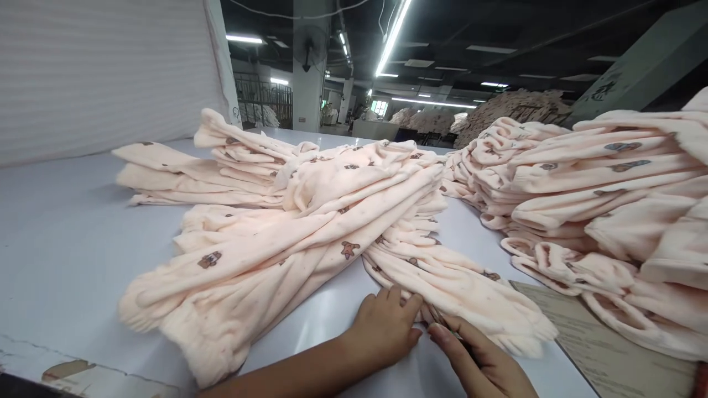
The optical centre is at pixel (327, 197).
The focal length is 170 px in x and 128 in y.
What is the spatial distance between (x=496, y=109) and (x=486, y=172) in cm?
439.3

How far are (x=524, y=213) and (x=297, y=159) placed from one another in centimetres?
60.8

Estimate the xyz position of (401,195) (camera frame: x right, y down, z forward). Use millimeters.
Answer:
(148, -4, 347)

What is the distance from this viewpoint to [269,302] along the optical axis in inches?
9.39

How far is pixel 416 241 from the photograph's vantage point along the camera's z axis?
355 millimetres

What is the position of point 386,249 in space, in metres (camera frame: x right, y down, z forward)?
(0.125, 0.148, 0.365)

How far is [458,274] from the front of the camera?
290 millimetres

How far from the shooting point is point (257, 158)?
454 millimetres

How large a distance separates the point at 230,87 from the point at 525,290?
7.608 feet

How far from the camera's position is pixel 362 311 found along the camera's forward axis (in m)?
0.24

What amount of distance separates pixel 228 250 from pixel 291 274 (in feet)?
0.38

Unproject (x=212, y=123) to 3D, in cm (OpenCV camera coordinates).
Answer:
(-29.0, -24.7, 43.6)

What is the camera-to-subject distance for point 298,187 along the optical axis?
43.8cm

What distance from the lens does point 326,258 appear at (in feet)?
1.02

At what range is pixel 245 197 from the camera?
508 mm

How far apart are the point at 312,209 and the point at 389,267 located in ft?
0.72

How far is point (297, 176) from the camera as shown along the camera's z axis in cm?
44.6

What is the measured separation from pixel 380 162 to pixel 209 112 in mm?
450
